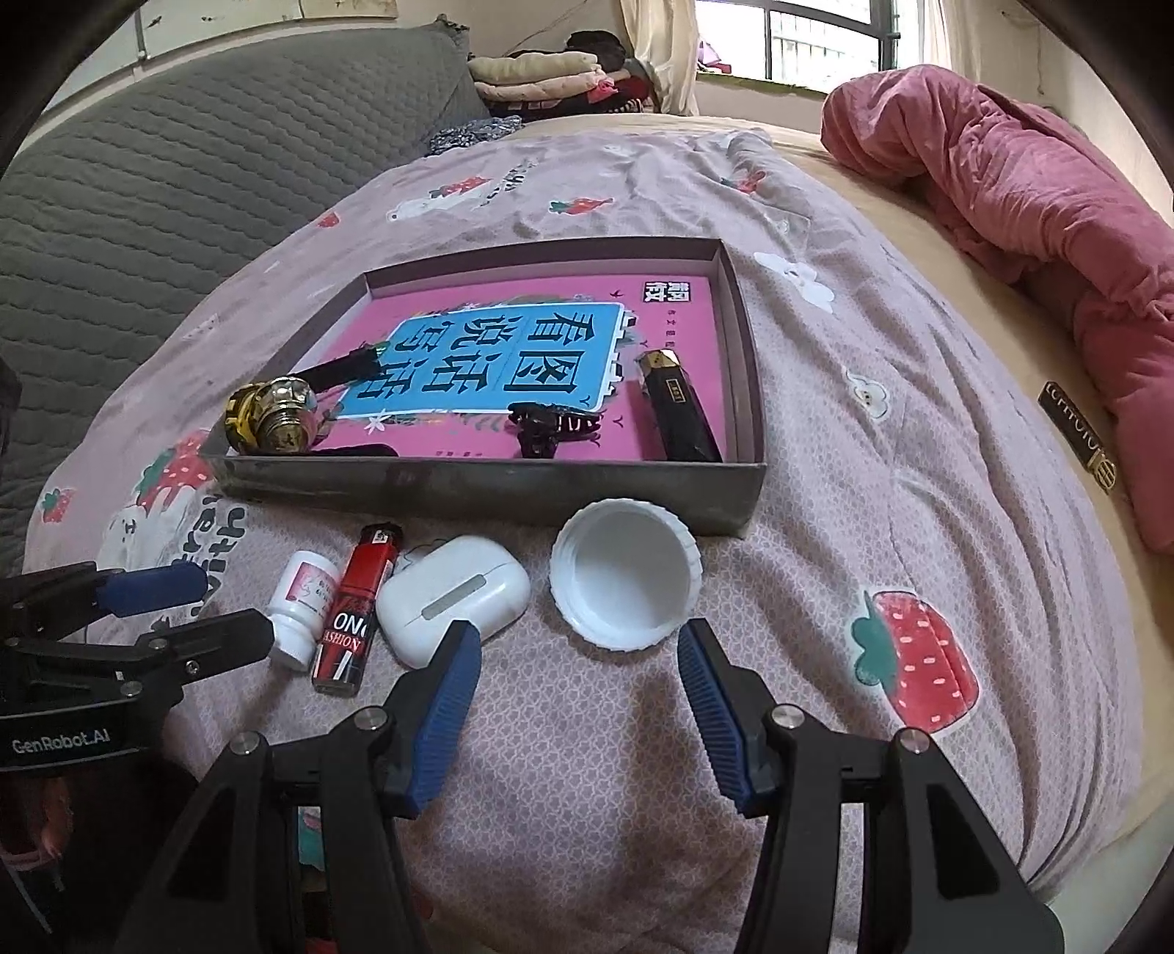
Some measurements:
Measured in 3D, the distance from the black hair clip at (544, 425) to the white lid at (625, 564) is 6.9 centimetres.
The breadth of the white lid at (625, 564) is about 5.2 centimetres.
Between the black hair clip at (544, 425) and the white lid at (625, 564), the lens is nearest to the white lid.
